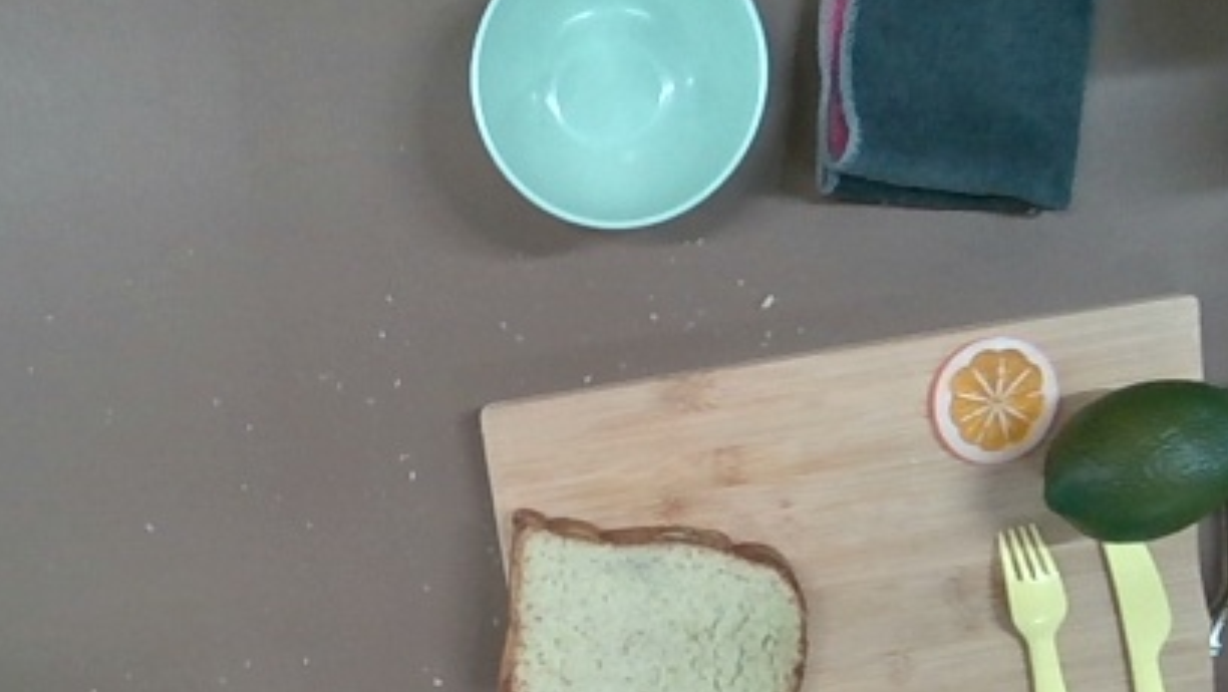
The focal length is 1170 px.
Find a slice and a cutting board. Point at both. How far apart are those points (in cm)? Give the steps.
Slice: at (654, 642), depth ≈ 54.5 cm
Cutting board: at (808, 455), depth ≈ 54.1 cm
Offset in the image plane ≈ 11.2 cm
Depth offset = 54.5 - 54.1 = 0.4 cm
Distance = √(offset in the image plane² + depth offset²) = √(11.2² + 0.4²) = 11.2 cm
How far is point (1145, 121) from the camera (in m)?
0.52
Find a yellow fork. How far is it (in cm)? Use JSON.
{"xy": [1036, 591], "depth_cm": 54.0}
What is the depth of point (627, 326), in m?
0.55
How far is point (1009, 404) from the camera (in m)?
0.53
